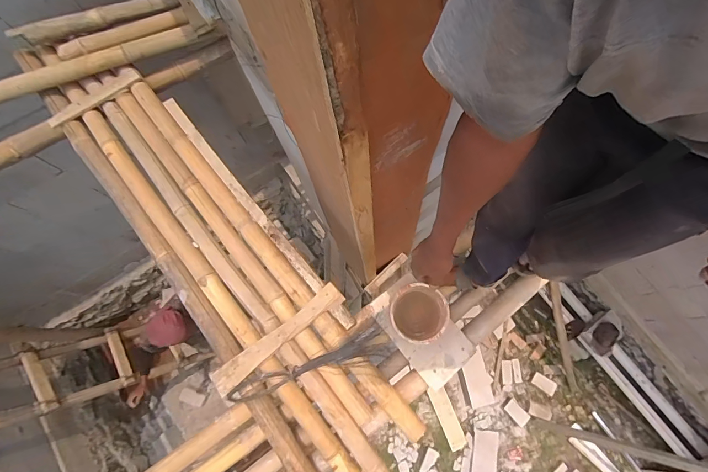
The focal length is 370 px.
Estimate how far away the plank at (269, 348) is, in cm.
100.3
